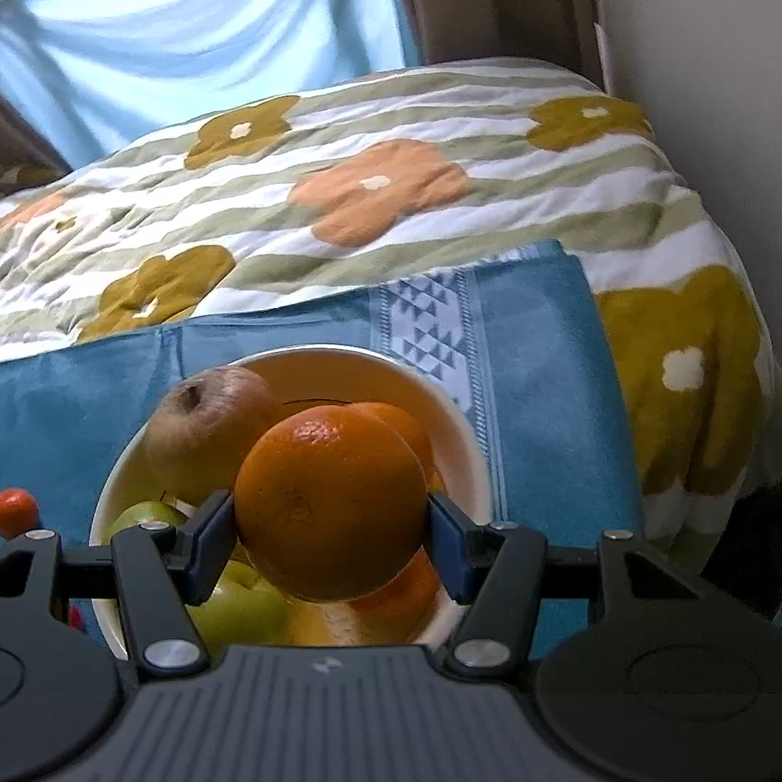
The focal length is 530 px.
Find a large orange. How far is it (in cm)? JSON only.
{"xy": [331, 492], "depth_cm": 12.0}
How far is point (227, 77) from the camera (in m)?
1.385
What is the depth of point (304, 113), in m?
1.041
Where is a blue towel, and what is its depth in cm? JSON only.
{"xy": [512, 335], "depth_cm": 29.8}
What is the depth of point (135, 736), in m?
0.042
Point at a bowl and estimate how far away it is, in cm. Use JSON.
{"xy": [311, 374], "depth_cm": 29.7}
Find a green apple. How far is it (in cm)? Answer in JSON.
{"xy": [245, 609], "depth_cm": 18.9}
